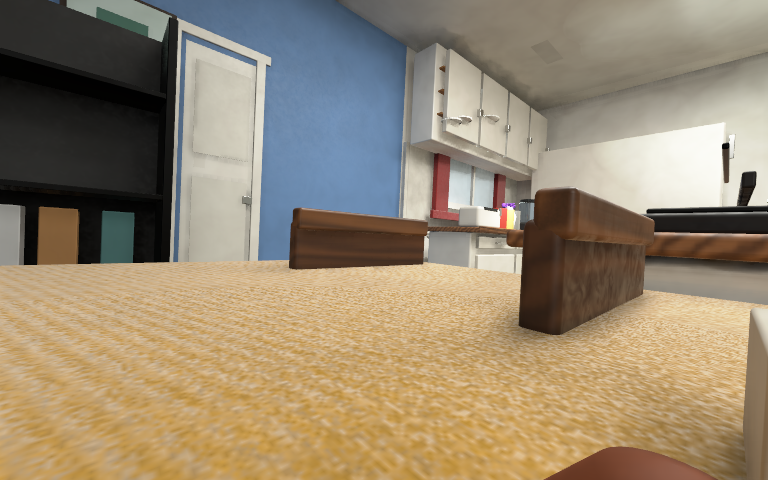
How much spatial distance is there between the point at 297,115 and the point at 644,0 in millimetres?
3213

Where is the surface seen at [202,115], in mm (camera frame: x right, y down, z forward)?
(-1291, -885, 2187)

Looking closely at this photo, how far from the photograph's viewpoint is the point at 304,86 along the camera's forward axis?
270.8cm

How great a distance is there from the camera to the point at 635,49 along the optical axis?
133.23 inches

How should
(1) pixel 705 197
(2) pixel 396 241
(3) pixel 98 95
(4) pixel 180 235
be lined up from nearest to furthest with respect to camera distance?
1. (2) pixel 396 241
2. (3) pixel 98 95
3. (4) pixel 180 235
4. (1) pixel 705 197

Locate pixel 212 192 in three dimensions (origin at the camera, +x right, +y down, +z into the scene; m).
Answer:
(-1.254, -0.347, 2.250)

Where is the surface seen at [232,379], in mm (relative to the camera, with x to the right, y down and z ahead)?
(-86, 79, 175)

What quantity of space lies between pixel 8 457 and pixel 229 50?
283.5 centimetres

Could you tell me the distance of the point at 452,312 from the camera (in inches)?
14.11

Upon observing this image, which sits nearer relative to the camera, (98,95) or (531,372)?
(531,372)

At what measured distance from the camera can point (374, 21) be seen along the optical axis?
3136mm

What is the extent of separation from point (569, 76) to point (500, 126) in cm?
116.3

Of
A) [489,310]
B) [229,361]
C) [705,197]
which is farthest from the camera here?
[705,197]

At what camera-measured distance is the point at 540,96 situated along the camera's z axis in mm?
4574

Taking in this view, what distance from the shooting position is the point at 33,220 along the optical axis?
1.44 meters

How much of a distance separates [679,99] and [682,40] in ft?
2.96

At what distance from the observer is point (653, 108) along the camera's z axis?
4.01m

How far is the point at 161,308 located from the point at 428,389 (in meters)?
0.29

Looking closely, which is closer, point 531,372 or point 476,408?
point 476,408

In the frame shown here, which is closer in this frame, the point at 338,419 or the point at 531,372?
the point at 338,419

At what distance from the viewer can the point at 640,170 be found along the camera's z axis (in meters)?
3.77

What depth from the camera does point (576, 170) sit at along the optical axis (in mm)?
4288

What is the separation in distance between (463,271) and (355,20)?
3195mm
